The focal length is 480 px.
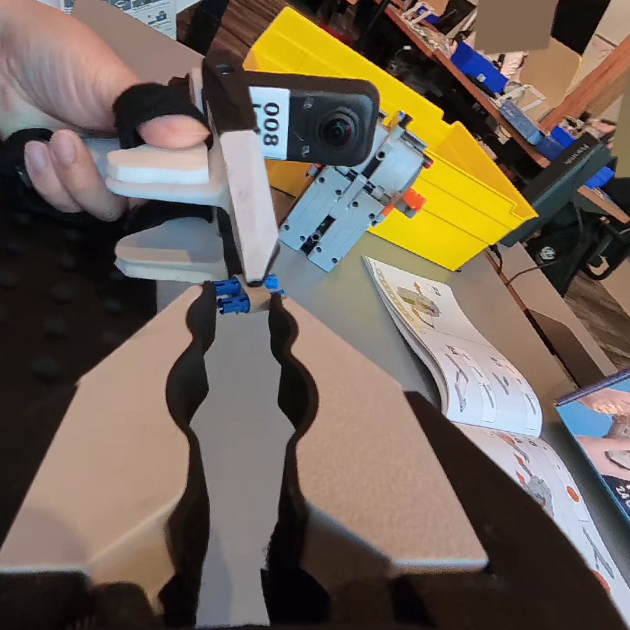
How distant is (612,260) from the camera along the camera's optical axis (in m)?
3.004

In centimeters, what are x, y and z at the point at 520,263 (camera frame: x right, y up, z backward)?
(30.9, 7.9, -80.3)

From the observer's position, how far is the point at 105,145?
0.214 meters

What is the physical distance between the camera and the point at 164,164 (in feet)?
0.556

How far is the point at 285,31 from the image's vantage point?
542mm

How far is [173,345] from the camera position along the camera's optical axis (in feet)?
0.338

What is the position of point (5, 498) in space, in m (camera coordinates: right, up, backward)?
(-0.047, -0.028, -0.065)

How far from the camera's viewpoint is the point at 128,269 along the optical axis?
7.57 inches

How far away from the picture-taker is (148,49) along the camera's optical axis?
506 millimetres

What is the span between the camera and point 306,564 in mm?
76

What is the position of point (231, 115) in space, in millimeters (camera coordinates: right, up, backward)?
(-34, 77, -184)

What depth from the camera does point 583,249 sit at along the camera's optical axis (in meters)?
2.721
